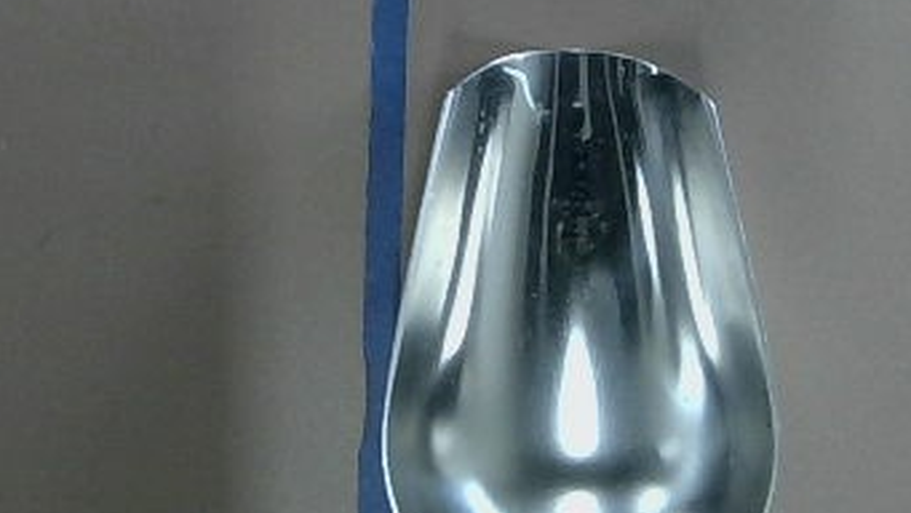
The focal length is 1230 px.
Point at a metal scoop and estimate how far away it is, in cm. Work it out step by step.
Position in the image: (578, 410)
Endpoints: (386, 410), (770, 410)
Apparent size = 770 - 386 = 384 px
Real size ~ 10.1 cm
Depth = focal length * real size / apparent size = 1230 * 10.1 / 384 = 32.4 cm
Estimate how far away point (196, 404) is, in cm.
34.4
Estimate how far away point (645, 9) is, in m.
0.34
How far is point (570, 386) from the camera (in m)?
0.32
